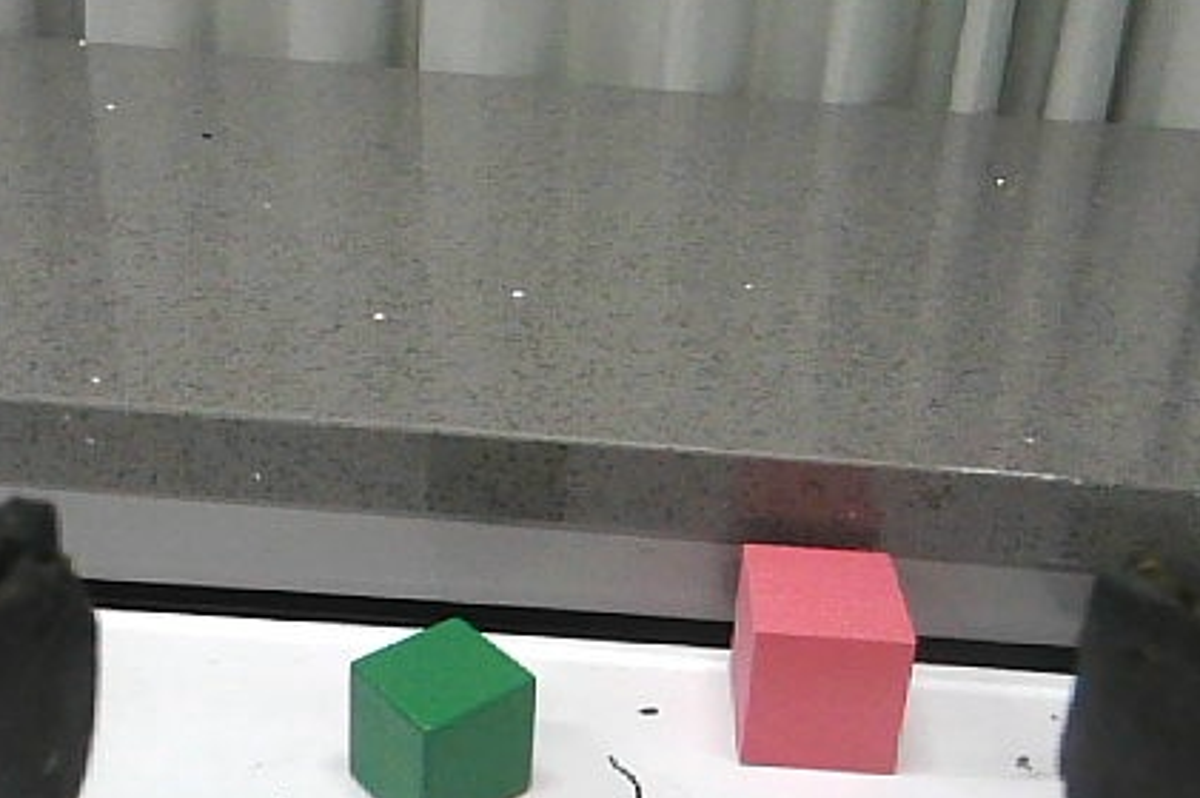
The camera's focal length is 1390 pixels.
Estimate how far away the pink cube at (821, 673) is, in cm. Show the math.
Real size ≈ 8.0 cm
Edge pixels: (815, 765), (831, 552)
Size in the image = √((831 - 815)² + (765 - 552)²) = 214 px
Depth = focal length × real size / size in the image = 1390 × 8.0 / 214 = 52.0 cm
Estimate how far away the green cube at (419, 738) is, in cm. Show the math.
Real size ≈ 7.5 cm
Edge pixels: (352, 772), (533, 681)
Size in the image = √((533 - 352)² + (772 - 681)²) = 203 px
Depth = focal length × real size / size in the image = 1390 × 7.5 / 203 = 51.4 cm
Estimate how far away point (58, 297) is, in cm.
65.4
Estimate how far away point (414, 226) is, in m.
0.782
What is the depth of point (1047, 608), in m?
0.587
